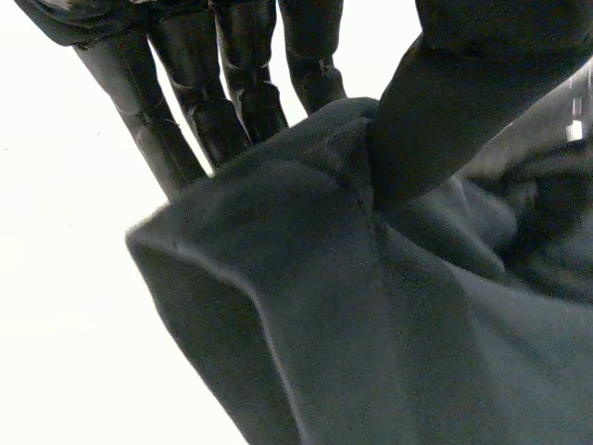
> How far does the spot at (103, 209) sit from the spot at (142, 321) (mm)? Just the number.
200
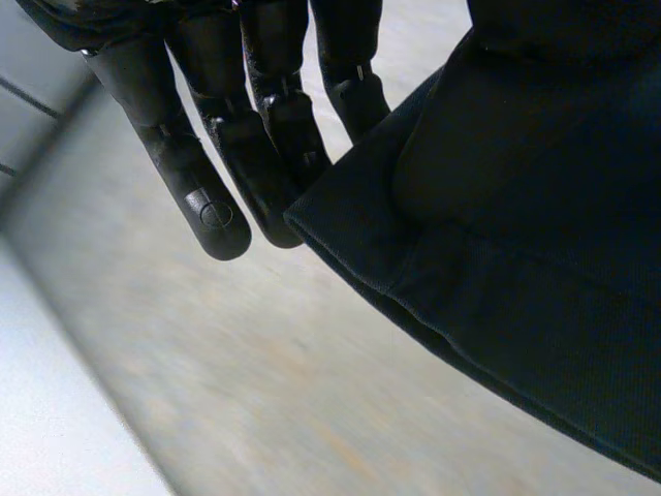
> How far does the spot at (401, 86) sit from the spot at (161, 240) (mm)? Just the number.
523
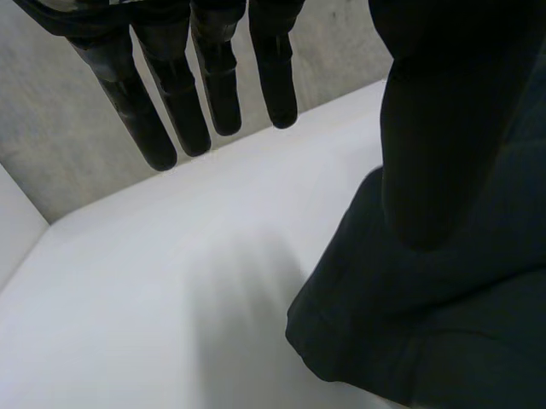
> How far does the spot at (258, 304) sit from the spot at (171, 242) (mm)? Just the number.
182
